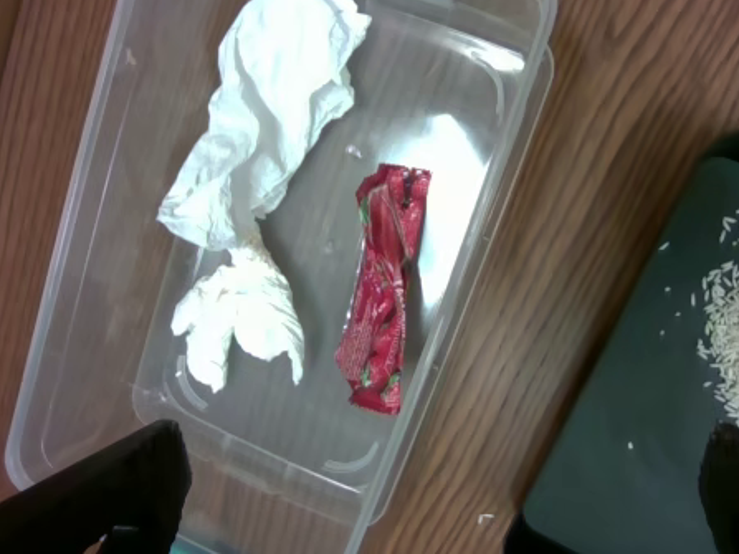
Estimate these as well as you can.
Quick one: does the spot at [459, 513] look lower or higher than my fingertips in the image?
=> lower
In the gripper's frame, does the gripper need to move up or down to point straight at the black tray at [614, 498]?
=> down
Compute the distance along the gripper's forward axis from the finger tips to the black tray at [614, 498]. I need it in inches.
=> 6.3 in
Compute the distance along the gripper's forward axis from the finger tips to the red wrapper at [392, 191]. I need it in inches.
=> 8.7 in
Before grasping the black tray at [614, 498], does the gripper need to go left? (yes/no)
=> no
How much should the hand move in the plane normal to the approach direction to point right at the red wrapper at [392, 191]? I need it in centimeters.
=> left: 2.9 cm, down: 2.3 cm
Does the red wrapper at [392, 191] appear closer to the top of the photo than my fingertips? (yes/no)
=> yes
